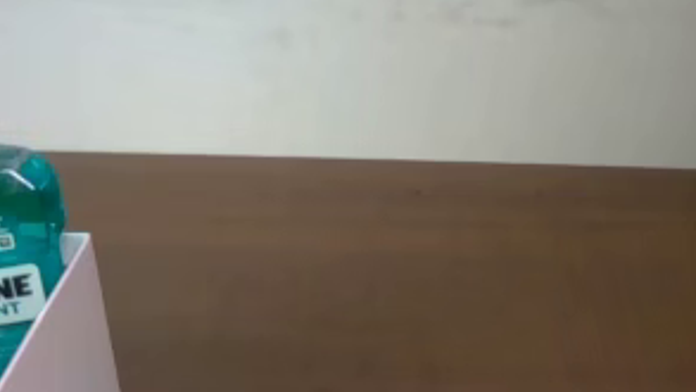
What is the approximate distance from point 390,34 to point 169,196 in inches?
7.97

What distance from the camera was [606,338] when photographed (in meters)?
0.411

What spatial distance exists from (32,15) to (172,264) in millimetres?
246

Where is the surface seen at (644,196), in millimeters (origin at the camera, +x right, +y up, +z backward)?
(224, 0, -571)

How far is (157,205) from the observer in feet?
1.819

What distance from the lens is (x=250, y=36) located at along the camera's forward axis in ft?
1.947

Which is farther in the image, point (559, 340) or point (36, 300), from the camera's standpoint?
point (559, 340)

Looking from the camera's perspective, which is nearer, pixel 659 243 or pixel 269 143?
pixel 659 243

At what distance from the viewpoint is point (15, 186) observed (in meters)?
0.286

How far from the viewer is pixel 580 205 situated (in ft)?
1.829

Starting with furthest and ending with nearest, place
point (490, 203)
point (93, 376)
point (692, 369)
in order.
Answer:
point (490, 203), point (692, 369), point (93, 376)

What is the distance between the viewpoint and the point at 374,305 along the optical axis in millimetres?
440

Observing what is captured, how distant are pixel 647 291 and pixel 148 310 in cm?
29.3

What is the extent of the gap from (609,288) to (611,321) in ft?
0.118

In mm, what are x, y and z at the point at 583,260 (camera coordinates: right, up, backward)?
(151, -41, -486)

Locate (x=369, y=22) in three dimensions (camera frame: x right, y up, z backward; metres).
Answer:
(0.017, 0.129, -0.584)

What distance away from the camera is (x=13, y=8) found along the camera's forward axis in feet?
1.945

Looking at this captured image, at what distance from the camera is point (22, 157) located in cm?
29.3

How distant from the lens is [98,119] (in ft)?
2.062

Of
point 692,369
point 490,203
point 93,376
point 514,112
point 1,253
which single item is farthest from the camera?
point 514,112

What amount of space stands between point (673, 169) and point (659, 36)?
0.112m

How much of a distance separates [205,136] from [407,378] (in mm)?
320

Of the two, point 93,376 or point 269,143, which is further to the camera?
point 269,143
